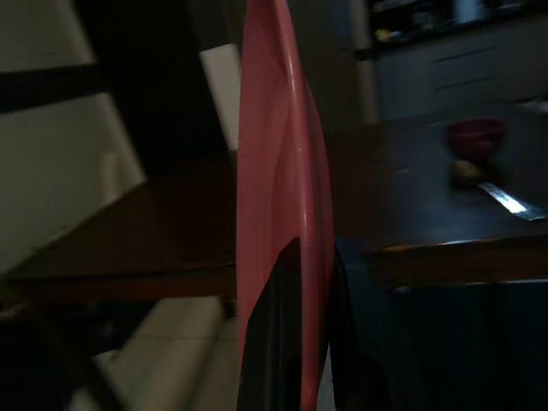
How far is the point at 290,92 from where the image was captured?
7.3cm

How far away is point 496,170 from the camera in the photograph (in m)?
0.519

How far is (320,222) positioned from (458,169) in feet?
1.734

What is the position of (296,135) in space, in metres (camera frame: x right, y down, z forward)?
(0.005, -0.013, 0.071)

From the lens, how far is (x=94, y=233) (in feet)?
2.673

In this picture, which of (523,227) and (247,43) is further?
(523,227)

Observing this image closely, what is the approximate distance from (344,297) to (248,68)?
0.129m

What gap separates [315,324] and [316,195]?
0.025m

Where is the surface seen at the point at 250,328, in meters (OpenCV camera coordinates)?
(-0.005, 0.027, 0.071)

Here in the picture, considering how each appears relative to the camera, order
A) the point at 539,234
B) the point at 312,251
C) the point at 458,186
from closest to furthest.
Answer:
the point at 312,251, the point at 539,234, the point at 458,186

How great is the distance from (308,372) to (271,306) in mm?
14

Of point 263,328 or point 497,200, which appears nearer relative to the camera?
point 263,328

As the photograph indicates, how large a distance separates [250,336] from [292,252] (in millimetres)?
24

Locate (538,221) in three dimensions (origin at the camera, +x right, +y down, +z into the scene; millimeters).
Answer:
(295, 25, 383)

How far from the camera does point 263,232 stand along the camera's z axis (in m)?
0.187

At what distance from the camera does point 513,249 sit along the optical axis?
1.242 feet

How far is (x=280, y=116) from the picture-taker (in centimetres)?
15.5

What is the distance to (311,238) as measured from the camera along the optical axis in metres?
0.067

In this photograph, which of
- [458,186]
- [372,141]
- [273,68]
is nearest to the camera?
[273,68]

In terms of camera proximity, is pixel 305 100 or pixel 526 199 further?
pixel 526 199

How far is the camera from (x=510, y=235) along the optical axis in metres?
0.374

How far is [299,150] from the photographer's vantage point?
7.0 cm
